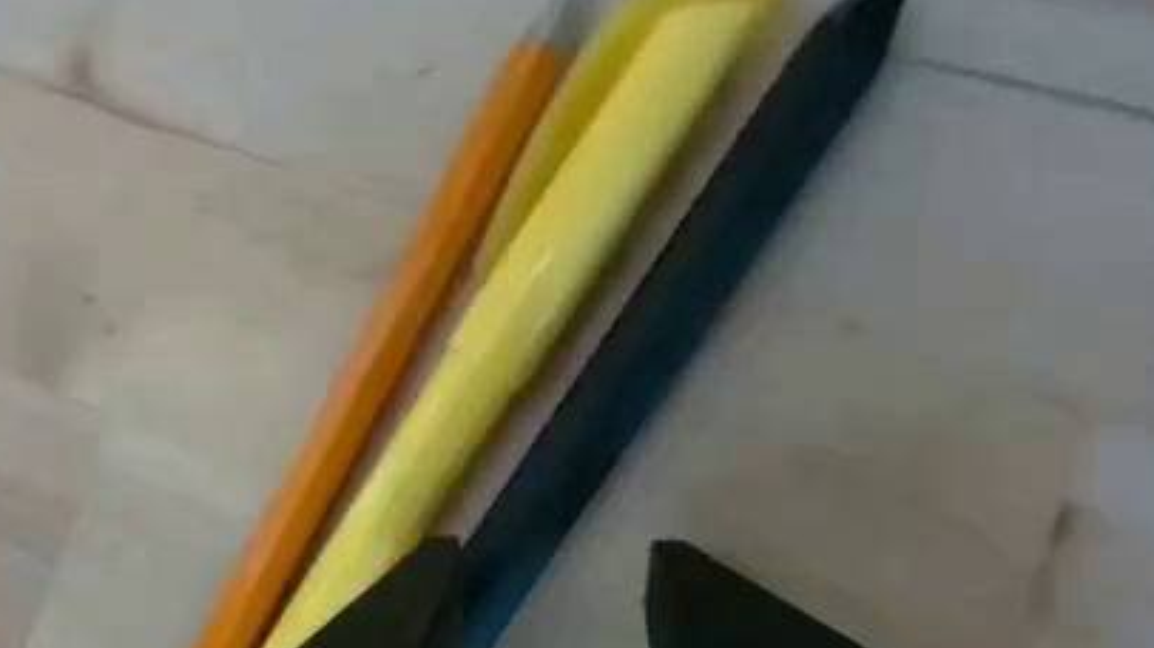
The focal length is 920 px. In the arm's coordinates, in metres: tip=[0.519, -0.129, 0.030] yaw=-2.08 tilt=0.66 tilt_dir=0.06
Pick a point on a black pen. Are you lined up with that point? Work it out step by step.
Black pen: pixel (692, 297)
Going straight down, the gripper lands at: (576, 579)
Error right in the image ≈ 0.016 m
Error up in the image ≈ 0.034 m
Image right, in the arm's axes = (cos(yaw), sin(yaw)) = (cos(-2.08), sin(-2.08)) = (-0.487, -0.873)
Image up, in the arm's axes = (-sin(yaw), cos(yaw)) = (0.873, -0.487)
Move = error right × image right + error up × image up = 0.016 × (-0.487, -0.873) + 0.034 × (0.873, -0.487) = (0.022, -0.031) m
Goal = tip + move = (0.519, -0.129) + (0.022, -0.031) = (0.541, -0.160) m
Length of the move = √(0.022² + (-0.031)²) = 0.038 m
Lined up (within 0.02 m)? 0.038 ≥ 0.02, so no
